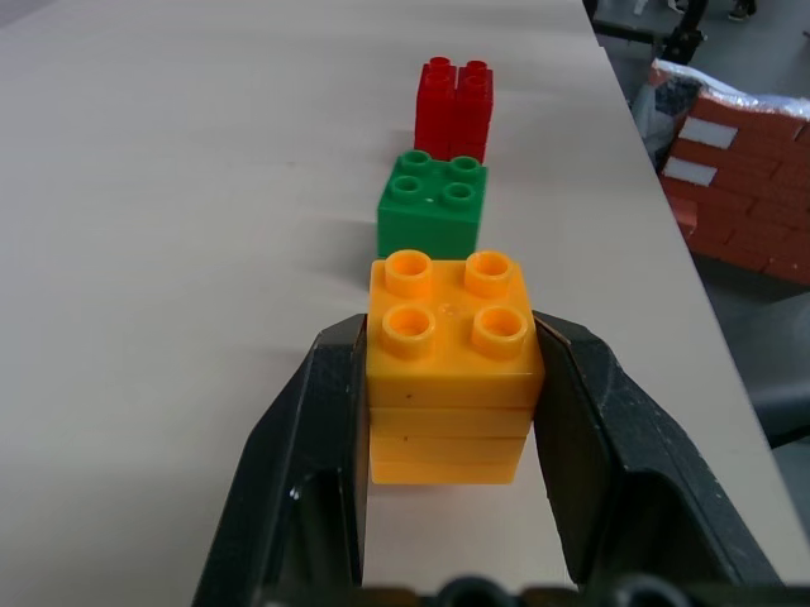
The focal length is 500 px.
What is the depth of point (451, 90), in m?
0.195
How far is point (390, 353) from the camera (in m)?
0.087
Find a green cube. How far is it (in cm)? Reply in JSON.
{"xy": [432, 201], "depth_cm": 14.9}
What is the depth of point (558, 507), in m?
0.079
